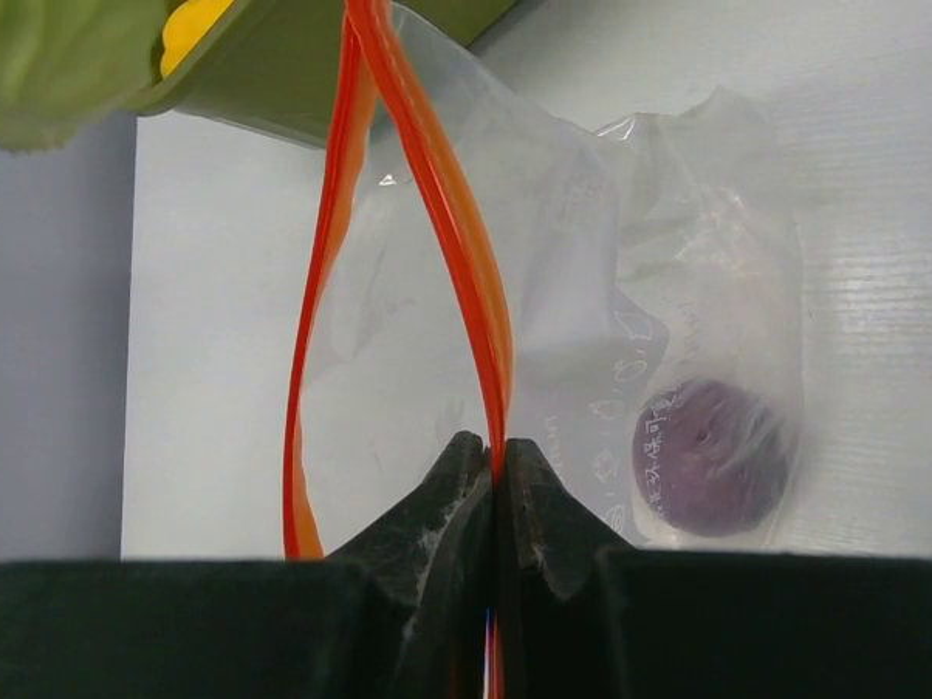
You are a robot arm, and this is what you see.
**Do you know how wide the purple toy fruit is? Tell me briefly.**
Around 0.080m, I'd say.

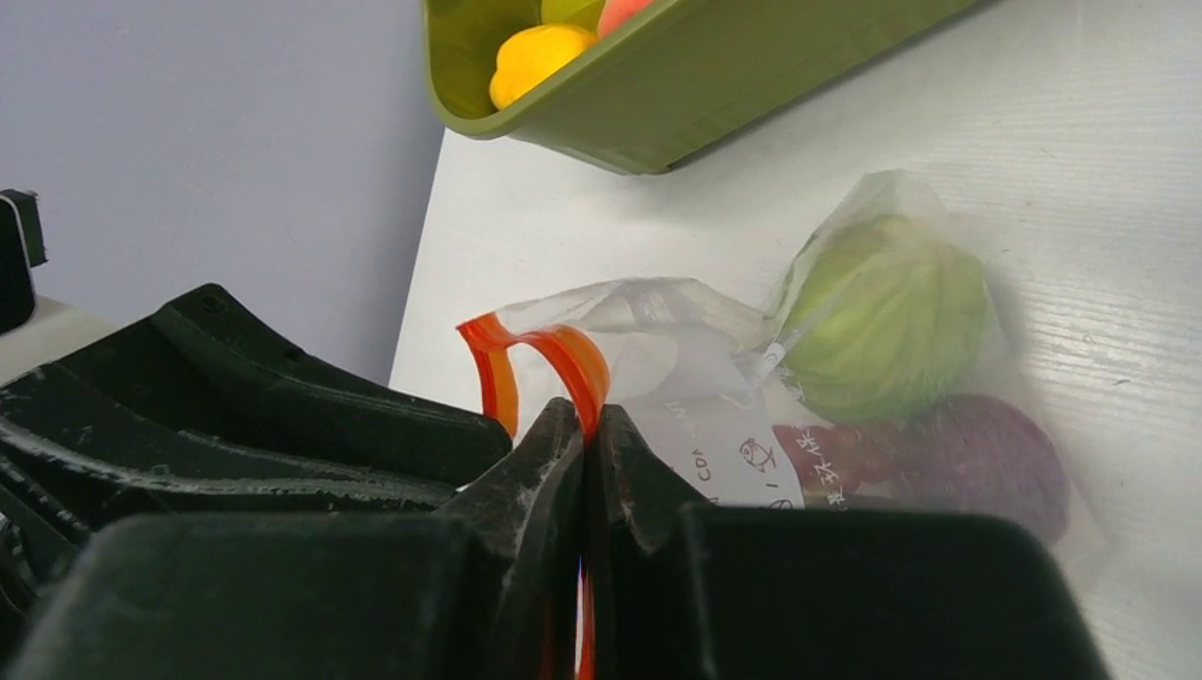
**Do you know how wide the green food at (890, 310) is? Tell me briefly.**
Around 0.089m, I'd say.

